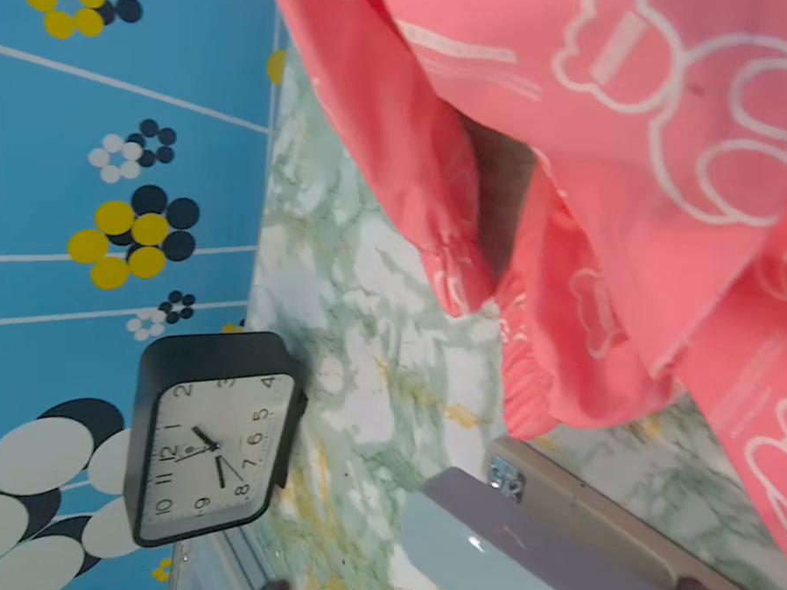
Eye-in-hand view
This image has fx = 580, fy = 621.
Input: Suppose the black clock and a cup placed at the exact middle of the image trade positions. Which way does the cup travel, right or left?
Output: left
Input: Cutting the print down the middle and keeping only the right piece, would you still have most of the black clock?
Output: no
